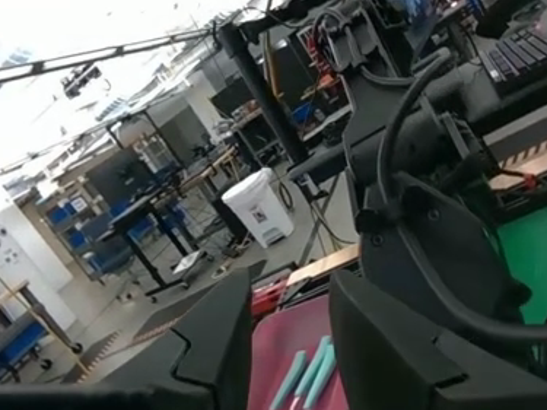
The actual distance between point (x=72, y=86) and point (x=83, y=130) is close to 0.50 m.
From the camera's viewpoint, the closer of point (x=527, y=92) and point (x=83, y=130) is point (x=527, y=92).
From where the picture was taken, point (x=72, y=86) is about 5.24 m away.
Seen from the camera, point (x=102, y=126) lies further off than point (x=321, y=153) by about 4.19 m.
Point (x=222, y=257) has a depth from the camera of 4.66 m.
The range from the camera to point (x=261, y=197) is 4.05 m.
